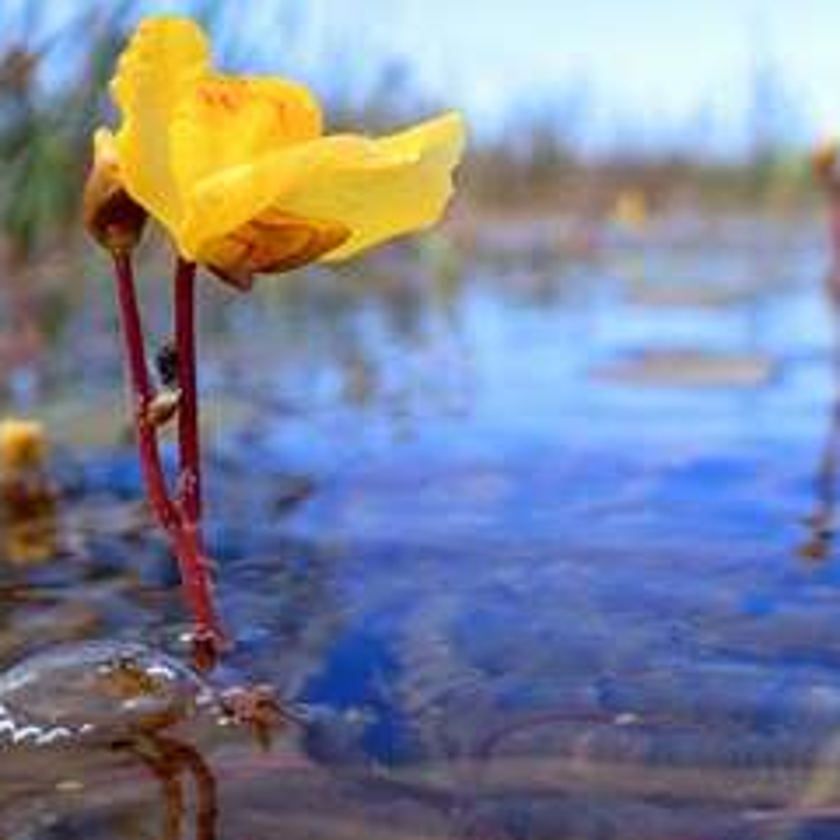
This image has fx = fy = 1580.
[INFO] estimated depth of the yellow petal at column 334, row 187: 9 cm.
